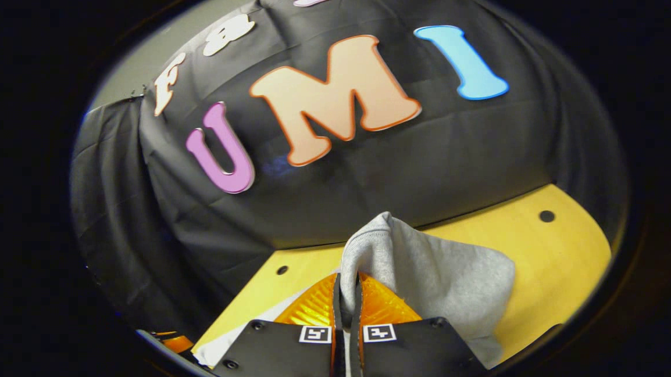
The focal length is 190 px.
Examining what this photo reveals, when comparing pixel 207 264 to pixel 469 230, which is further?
pixel 207 264

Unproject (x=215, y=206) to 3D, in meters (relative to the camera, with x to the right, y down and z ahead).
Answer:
(-0.462, 0.073, 0.608)

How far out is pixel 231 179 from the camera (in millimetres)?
554

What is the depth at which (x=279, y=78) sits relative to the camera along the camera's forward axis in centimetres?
42.5

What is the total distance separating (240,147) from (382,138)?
1.350ft

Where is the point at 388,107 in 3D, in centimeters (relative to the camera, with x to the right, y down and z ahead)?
(12.6, -22.9, 40.9)

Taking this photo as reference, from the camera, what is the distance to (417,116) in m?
0.40

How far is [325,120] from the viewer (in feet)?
1.48

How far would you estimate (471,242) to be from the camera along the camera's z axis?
0.34 meters

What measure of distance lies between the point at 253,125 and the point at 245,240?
1.624ft

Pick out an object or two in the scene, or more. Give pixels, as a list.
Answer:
- table [563, 254]

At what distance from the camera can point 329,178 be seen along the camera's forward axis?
51.5cm

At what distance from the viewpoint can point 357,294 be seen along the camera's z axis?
0.321ft

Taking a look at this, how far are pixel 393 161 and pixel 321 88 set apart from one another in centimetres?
28.9

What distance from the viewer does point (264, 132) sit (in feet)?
1.61

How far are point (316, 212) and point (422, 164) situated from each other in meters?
0.35

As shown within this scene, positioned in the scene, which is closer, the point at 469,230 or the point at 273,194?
the point at 469,230

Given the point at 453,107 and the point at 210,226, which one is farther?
the point at 210,226
